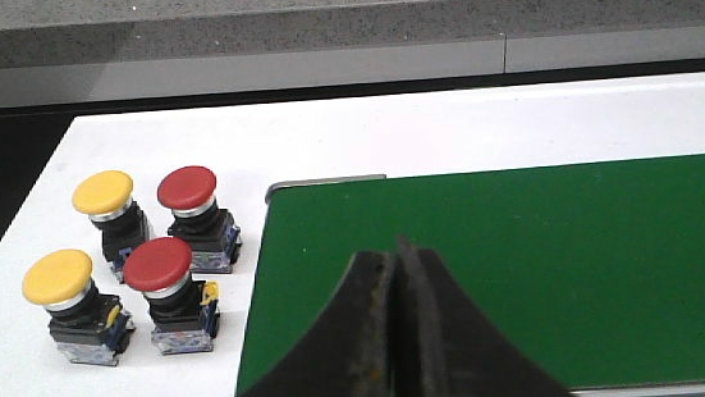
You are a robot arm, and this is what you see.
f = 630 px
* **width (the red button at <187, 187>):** 37 mm.
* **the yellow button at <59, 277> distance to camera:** 357 mm.
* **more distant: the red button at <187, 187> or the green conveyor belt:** The red button.
